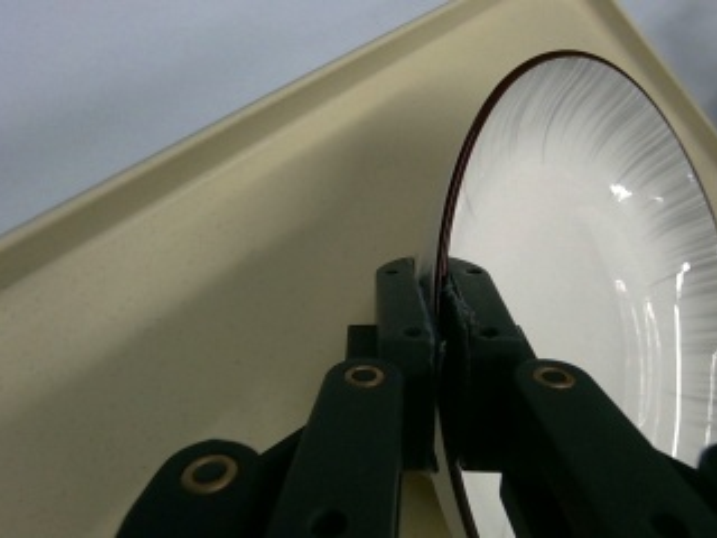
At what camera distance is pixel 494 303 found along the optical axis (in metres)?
0.090

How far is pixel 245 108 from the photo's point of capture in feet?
0.513

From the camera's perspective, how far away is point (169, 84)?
16.4cm

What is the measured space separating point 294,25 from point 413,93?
0.176 feet

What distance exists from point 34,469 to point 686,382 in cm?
22.9

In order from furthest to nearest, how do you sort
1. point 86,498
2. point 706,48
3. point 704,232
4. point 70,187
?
point 706,48
point 704,232
point 70,187
point 86,498

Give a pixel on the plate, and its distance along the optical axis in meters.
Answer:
[592, 256], 0.197 meters

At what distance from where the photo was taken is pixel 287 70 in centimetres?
18.4

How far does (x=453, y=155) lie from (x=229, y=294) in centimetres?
10.9

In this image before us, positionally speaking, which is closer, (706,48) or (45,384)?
(45,384)

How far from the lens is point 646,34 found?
30.7 cm

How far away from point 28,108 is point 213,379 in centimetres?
9.4

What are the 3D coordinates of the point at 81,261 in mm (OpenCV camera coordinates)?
(-74, -2, 134)

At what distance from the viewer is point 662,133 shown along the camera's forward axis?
188 mm

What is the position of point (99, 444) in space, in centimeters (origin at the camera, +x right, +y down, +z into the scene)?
(-6.4, 4.4, 12.4)

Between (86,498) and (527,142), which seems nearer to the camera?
(86,498)

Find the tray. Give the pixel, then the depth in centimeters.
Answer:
(191,292), 14.4 centimeters

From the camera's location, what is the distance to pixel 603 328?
19.7 cm

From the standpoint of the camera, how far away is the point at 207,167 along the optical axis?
154 millimetres
